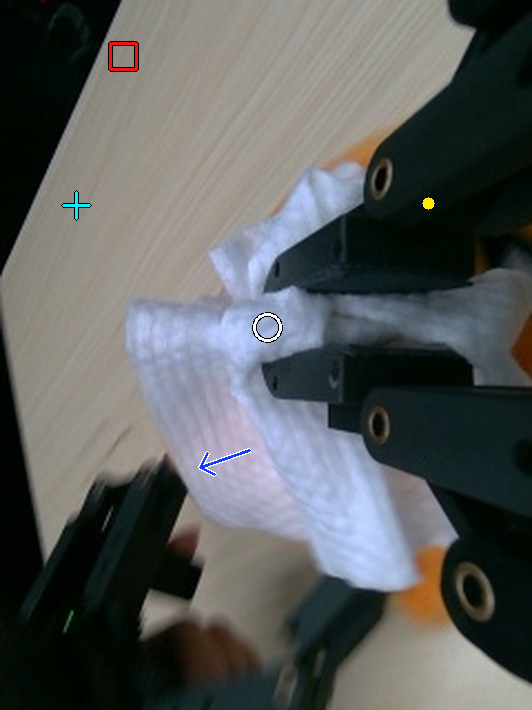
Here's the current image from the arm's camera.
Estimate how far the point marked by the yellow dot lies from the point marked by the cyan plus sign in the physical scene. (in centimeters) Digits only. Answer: 47.8
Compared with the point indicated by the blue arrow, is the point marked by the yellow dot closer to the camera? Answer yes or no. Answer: Yes.
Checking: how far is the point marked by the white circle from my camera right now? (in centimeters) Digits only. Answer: 9.3
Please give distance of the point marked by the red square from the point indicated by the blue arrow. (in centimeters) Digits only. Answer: 42.0
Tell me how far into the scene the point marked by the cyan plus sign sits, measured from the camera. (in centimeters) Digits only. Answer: 47.5
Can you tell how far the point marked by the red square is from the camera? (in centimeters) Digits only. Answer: 43.1
